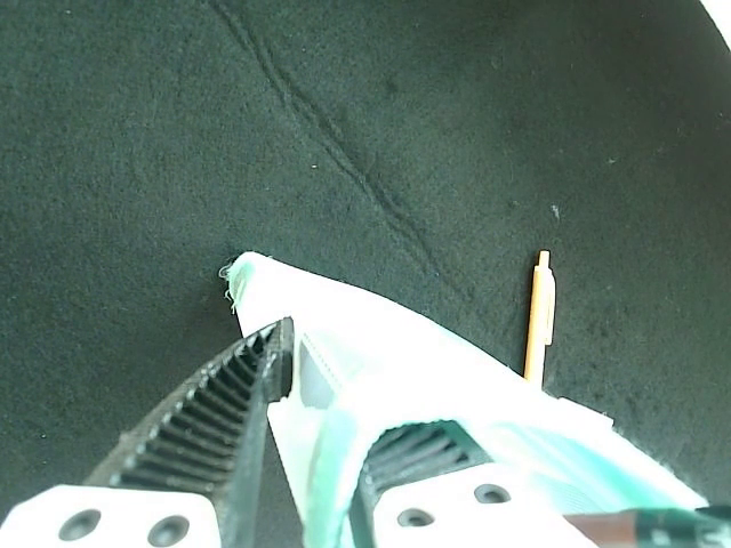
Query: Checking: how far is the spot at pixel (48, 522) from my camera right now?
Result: Roughly 7.0 centimetres.
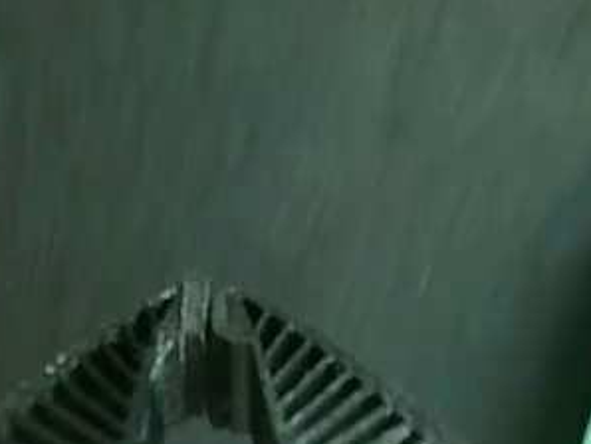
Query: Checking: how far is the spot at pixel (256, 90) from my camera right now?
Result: Roughly 24.0 centimetres.
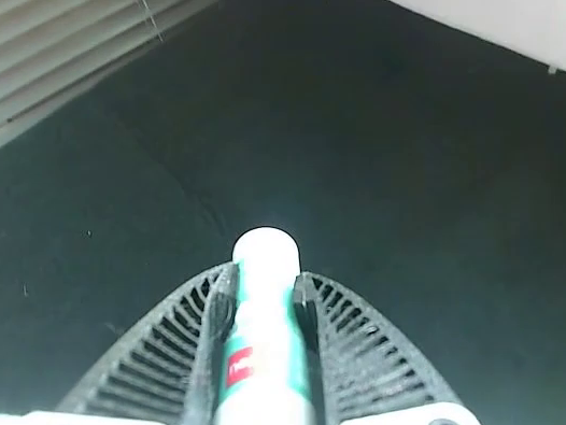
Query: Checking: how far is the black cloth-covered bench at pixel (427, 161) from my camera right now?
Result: Roughly 40.3 centimetres.
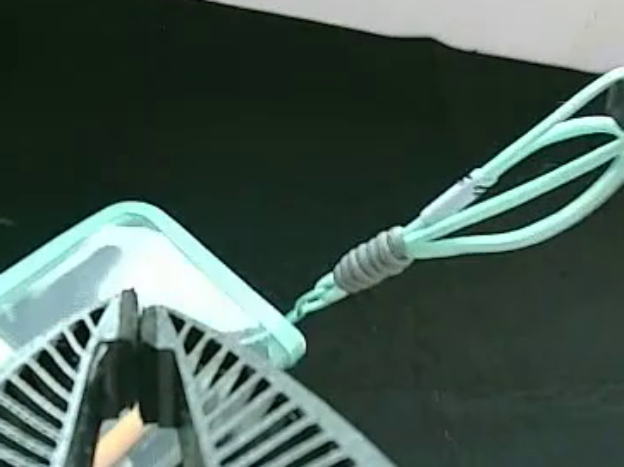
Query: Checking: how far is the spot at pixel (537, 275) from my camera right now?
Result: Roughly 51.9 centimetres.
